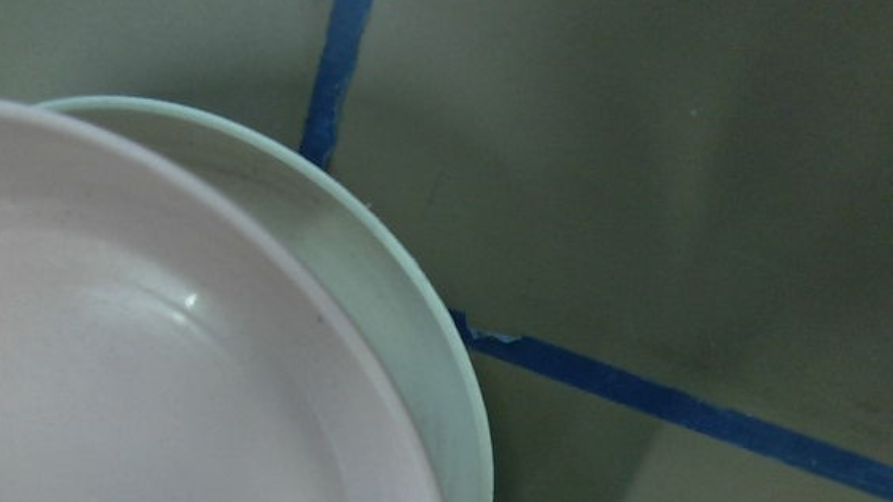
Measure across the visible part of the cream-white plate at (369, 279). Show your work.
Real size ≈ 12.8 cm
Edge pixels: (148, 98), (493, 465)
Size in the image = √((493 − 148)² + (465 − 98)²) = 504 px
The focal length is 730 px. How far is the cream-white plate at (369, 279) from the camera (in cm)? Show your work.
Distance from the camera = focal length × real size / size in the image = 730 × 12.8 / 504 = 18.5 cm
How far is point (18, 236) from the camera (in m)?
0.164
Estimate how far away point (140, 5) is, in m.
0.202
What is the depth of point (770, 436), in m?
0.203
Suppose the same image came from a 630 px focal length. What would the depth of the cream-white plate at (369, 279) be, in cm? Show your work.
Distance from the camera = focal length × real size / size in the image = 630 × 12.8 / 504 = 16.0 cm
